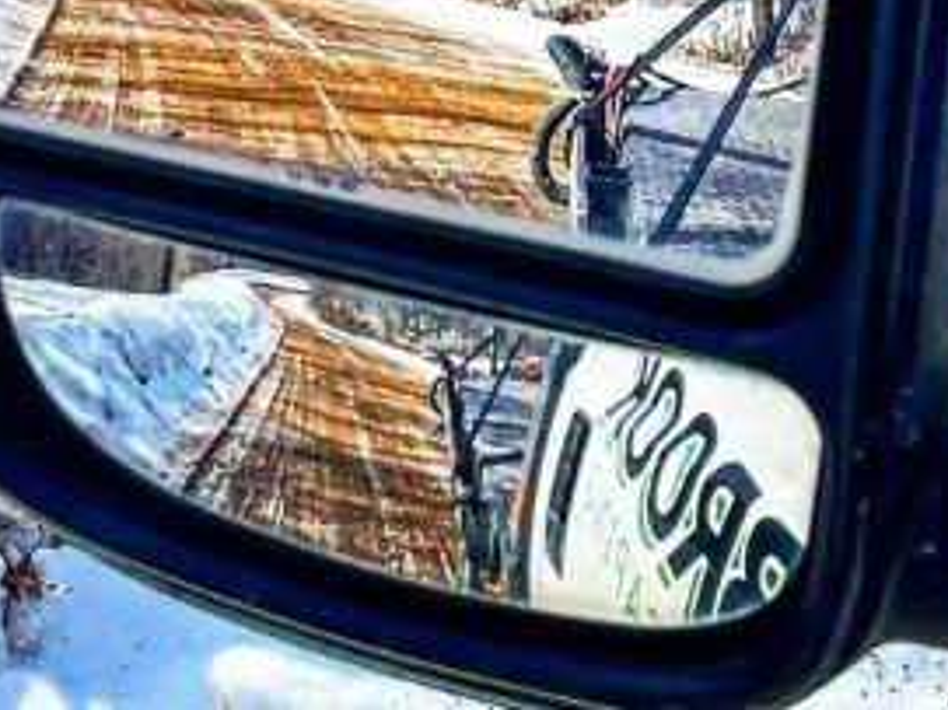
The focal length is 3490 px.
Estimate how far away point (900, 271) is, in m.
0.529
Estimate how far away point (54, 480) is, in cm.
70.2
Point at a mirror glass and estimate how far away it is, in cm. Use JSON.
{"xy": [418, 428], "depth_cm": 77.4}
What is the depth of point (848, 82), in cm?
52.8
